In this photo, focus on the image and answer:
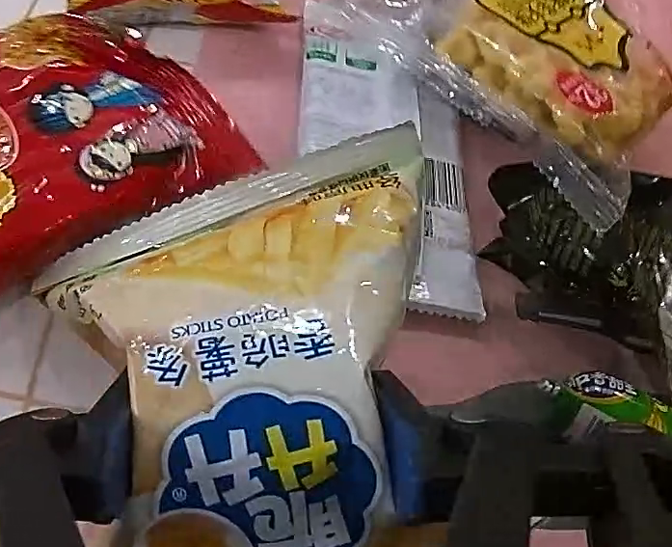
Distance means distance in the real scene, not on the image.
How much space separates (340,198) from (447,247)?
8.0 centimetres

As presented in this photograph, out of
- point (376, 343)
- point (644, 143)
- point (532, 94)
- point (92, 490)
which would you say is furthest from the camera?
point (644, 143)

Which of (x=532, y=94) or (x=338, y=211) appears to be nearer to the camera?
(x=338, y=211)

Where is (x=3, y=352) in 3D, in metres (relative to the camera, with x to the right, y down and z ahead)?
(-0.085, 0.022, 0.172)

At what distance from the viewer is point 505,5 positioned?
0.723 feet

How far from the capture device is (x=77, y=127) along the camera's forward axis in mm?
179

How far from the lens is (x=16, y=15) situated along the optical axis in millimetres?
241

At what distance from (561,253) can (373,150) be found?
0.276 feet

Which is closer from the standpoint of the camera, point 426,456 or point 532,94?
point 426,456

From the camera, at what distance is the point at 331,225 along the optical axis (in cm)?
13.7

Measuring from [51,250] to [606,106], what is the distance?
0.534ft

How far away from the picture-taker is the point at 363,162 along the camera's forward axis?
14.7 cm

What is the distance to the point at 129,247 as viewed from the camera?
135 millimetres

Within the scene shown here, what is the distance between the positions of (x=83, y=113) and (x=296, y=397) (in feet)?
0.364

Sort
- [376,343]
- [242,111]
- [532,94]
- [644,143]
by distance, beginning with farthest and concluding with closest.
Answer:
[644,143] > [242,111] > [532,94] > [376,343]

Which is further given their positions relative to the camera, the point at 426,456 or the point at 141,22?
the point at 141,22

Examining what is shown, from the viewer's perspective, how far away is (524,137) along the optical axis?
0.209 meters

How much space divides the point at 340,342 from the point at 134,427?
0.121 feet

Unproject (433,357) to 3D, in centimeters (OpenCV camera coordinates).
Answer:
(2.8, 2.4, 20.3)

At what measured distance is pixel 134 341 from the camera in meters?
0.120

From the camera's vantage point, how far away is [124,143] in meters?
0.181

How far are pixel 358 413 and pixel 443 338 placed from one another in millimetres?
96

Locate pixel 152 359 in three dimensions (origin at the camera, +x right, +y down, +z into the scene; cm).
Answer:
(-3.0, 1.4, 11.5)
